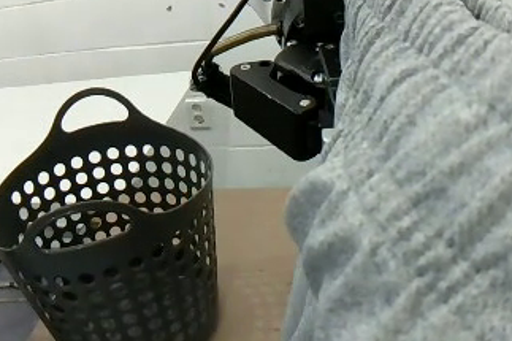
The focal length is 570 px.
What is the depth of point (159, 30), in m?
1.900
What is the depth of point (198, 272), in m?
0.556
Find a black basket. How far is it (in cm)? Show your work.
Pixel: (126, 172)
Opposite edges: (21, 163), (216, 315)
Size in the image = √((216 - 21)² + (315 - 163)²) = 247 px
True size ≈ 27.6 cm
Distance = focal length · true size / size in the image = 570 · 27.6 / 247 = 63.7 cm
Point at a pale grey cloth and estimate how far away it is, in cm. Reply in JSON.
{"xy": [495, 238], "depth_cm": 7.7}
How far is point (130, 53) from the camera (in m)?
1.943
